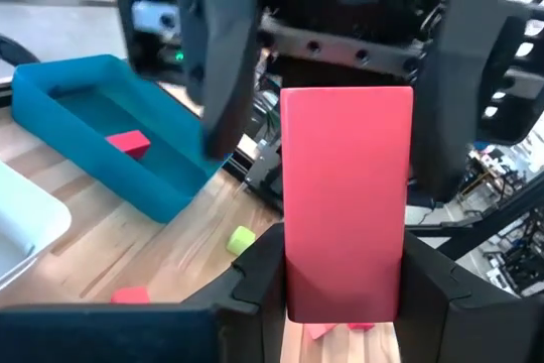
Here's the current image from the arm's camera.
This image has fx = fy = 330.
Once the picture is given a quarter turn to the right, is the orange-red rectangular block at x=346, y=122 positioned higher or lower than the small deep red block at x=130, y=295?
lower
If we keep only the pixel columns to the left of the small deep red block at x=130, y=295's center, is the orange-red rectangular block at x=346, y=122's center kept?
no
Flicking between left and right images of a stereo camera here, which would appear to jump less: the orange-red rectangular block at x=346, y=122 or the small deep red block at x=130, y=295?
the small deep red block
